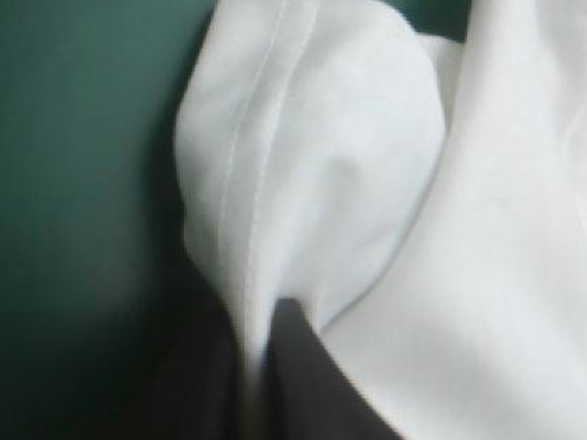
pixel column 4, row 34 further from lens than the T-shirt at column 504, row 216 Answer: no
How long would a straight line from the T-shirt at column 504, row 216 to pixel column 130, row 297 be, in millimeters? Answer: 83mm
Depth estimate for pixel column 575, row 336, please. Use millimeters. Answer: 162mm
